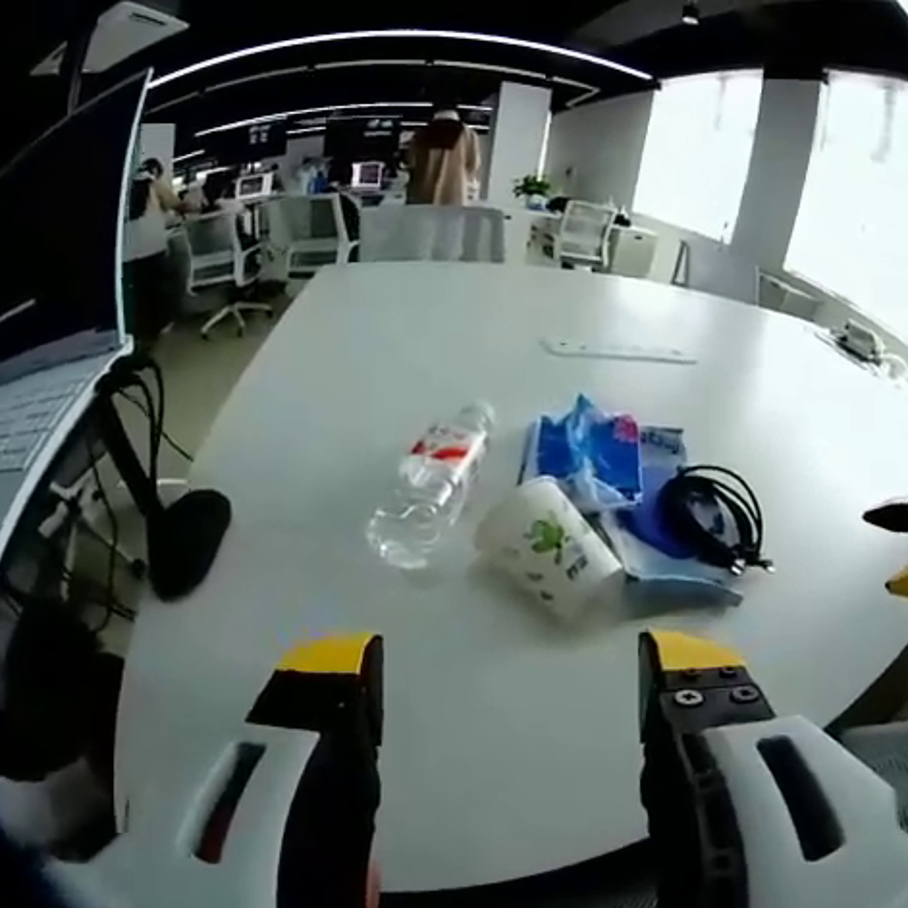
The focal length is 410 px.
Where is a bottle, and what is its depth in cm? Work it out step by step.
Position in the image: (411, 521)
Edge pixels: (401, 463), (465, 499)
Span in pixels = √((465 − 401)² + (499 − 463)²) = 73 px
Physical span ≈ 5.3 cm
Distance = focal length × physical span ÷ span in pixels = 410 × 5.3 ÷ 73 = 29.8 cm
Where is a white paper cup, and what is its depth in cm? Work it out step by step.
Position in the image: (534, 538)
Edge pixels: (504, 500), (588, 603)
Span in pixels = √((588 − 504)² + (603 − 500)²) = 133 px
Physical span ≈ 8.3 cm
Distance = focal length × physical span ÷ span in pixels = 410 × 8.3 ÷ 133 = 25.6 cm
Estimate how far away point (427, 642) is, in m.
0.232
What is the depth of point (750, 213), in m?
2.393
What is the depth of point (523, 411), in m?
0.450
